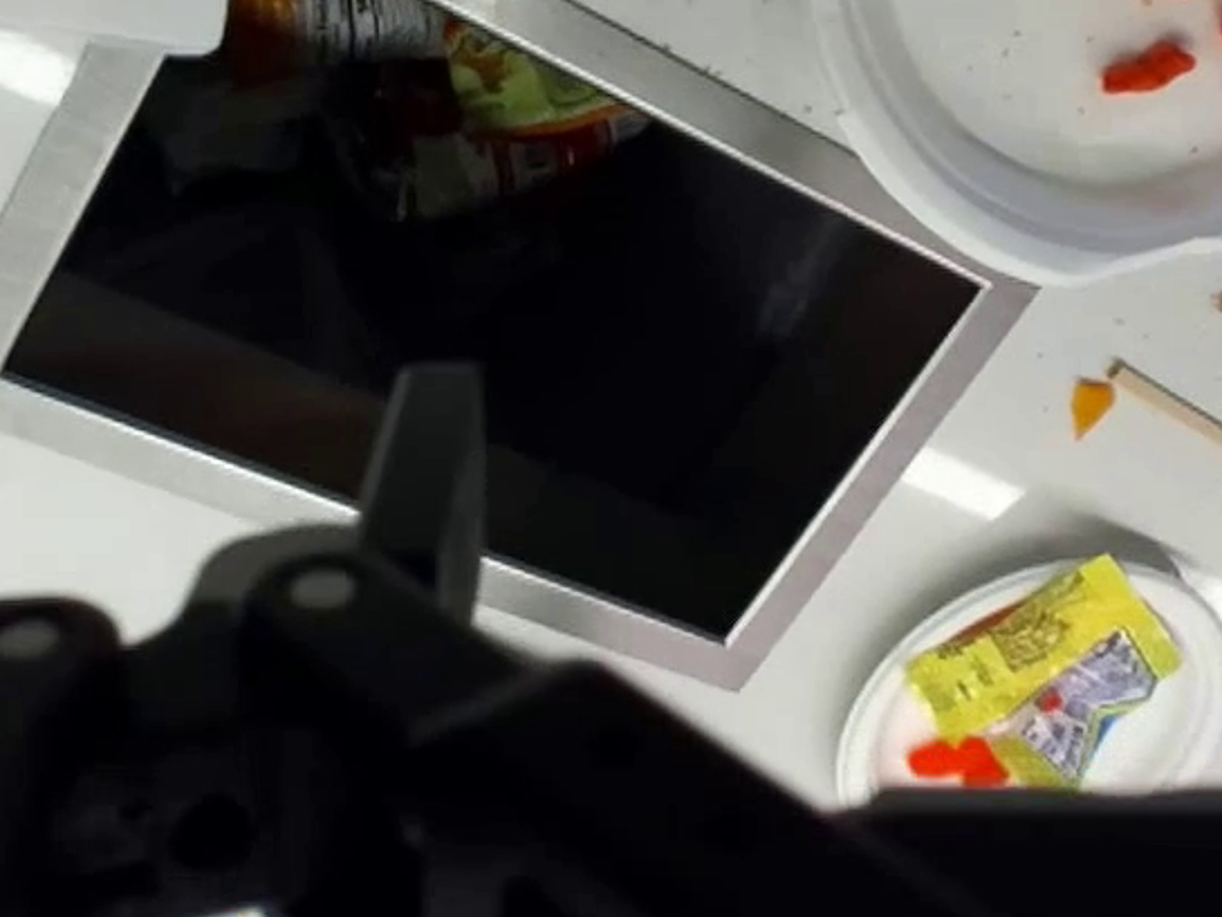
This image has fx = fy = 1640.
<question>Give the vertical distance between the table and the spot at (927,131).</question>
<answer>0.7 inches.</answer>
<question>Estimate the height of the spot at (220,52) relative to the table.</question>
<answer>0.0 inches.</answer>
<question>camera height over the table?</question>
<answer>16.5 inches.</answer>
